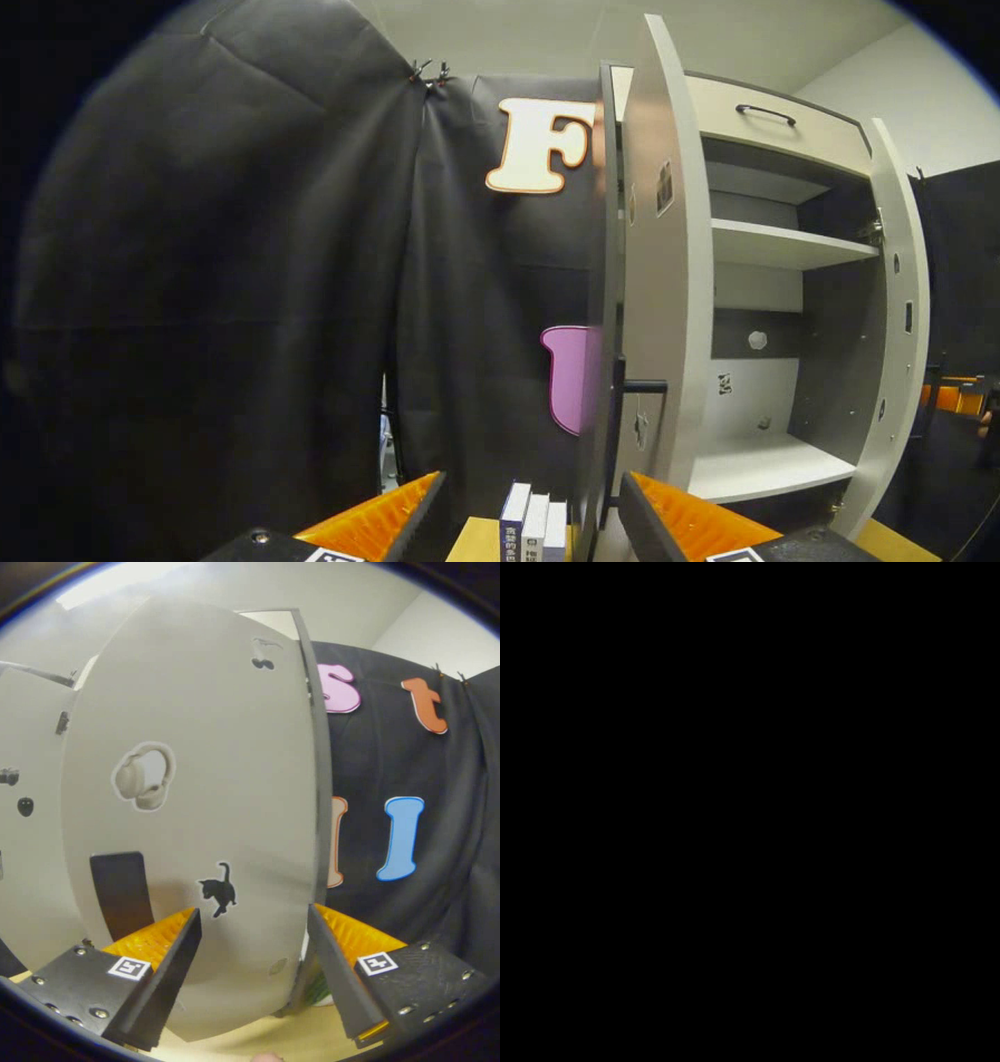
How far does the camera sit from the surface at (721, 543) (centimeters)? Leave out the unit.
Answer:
6.0
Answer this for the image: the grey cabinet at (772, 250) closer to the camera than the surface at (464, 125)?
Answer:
Yes.
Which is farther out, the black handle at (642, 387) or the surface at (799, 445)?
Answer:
surface at (799, 445)
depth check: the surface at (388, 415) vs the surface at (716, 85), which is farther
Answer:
surface at (388, 415)
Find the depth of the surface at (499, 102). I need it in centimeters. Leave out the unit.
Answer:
80.4
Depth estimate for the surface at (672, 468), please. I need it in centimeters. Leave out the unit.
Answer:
15.5
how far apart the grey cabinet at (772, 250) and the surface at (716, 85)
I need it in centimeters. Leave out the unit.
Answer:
34.0
